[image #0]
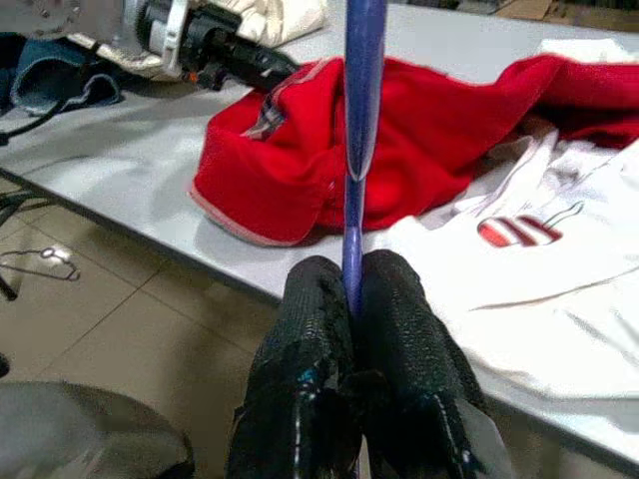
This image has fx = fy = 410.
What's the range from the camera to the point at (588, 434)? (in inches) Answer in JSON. {"value_in": 7.3}
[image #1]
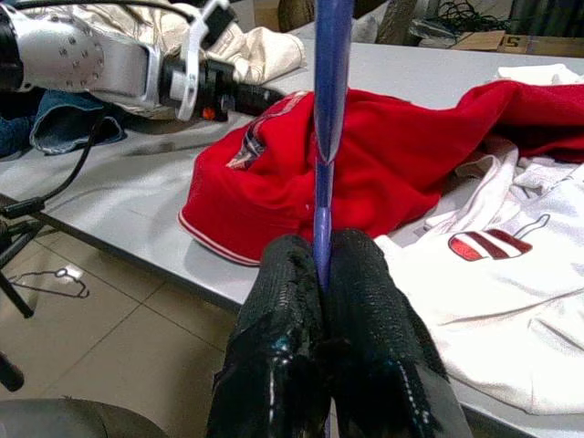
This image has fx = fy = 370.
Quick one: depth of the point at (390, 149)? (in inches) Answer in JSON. {"value_in": 10.2}
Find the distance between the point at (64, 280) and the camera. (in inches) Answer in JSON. {"value_in": 51.2}
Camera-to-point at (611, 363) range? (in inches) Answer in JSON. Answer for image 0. {"value_in": 7.7}
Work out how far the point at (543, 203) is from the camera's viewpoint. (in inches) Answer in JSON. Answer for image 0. {"value_in": 10.9}
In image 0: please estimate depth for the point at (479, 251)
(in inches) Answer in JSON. {"value_in": 9.5}
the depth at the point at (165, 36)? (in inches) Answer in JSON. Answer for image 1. {"value_in": 23.5}
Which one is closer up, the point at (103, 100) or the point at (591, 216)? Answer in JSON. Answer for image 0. {"value": "point at (591, 216)"}
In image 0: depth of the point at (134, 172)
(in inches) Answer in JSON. {"value_in": 14.2}
